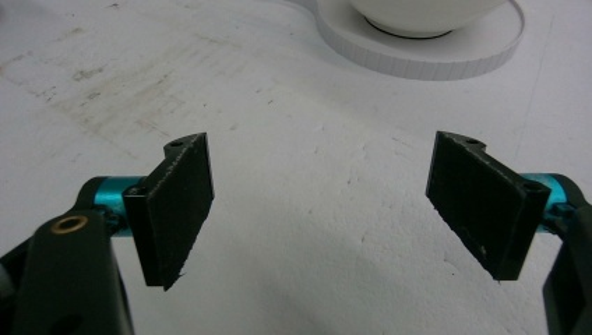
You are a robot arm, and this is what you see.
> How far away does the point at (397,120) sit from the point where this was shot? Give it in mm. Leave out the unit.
190
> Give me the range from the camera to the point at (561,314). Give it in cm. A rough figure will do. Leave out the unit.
6
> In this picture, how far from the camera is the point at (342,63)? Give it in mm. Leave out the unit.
229
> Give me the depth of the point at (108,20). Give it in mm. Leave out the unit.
282
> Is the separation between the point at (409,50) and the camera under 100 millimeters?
no
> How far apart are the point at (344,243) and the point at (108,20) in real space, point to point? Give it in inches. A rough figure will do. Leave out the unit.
12
